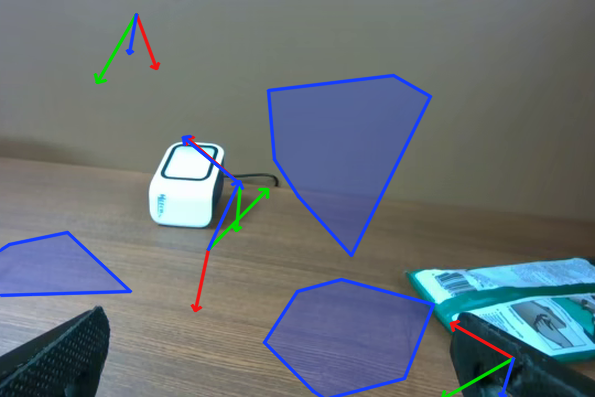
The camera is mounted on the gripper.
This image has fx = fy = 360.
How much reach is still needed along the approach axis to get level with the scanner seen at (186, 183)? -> Around 0.383m
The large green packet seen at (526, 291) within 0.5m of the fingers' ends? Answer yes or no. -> Yes
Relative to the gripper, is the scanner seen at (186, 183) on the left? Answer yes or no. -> Yes
